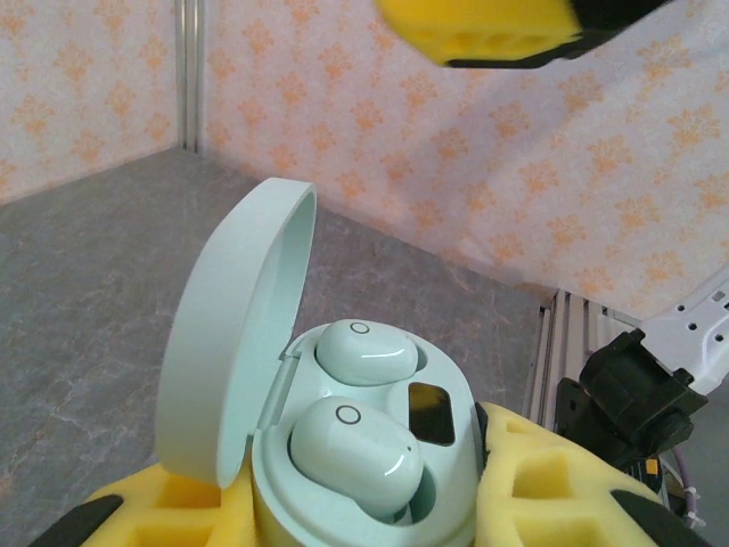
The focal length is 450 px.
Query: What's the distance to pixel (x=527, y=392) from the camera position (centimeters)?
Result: It's 52.6 cm away.
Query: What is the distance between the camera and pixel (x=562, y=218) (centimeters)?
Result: Its depth is about 67.4 cm.
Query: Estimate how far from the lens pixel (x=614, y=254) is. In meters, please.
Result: That's 0.667 m.
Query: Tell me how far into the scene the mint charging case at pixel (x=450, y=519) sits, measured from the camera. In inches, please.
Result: The depth is 2.5 in.
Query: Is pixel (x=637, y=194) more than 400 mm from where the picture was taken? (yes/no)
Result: Yes
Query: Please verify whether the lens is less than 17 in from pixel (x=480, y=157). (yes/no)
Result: No
